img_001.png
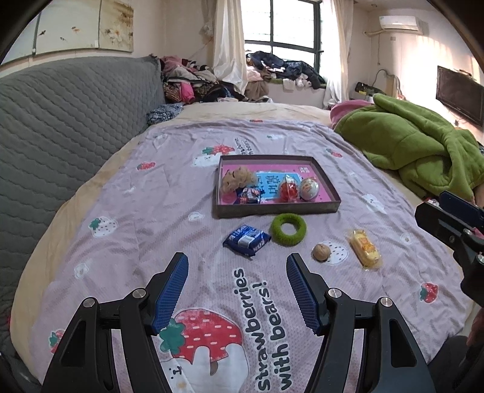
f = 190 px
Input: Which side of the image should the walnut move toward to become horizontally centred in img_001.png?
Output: left
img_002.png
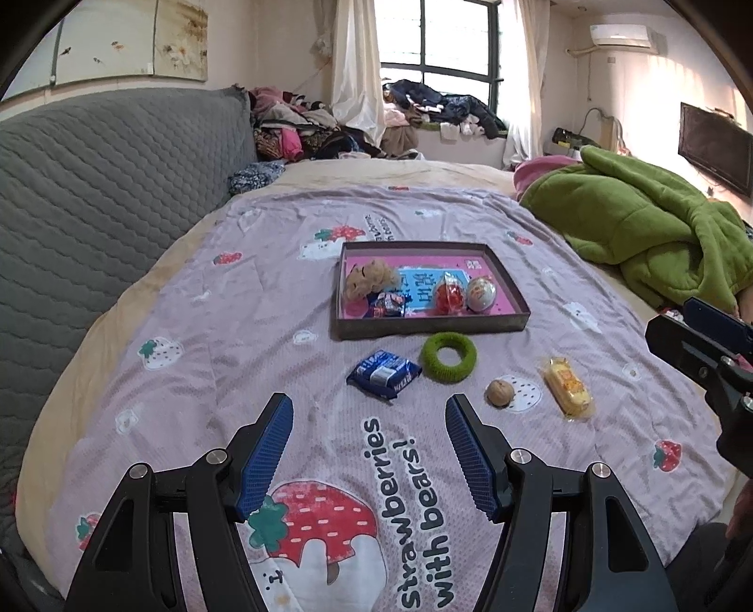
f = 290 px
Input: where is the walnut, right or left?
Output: right
